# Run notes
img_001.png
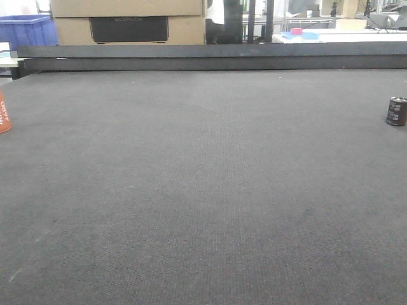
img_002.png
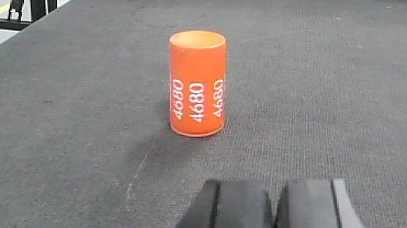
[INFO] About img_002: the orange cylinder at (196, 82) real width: 4.4cm
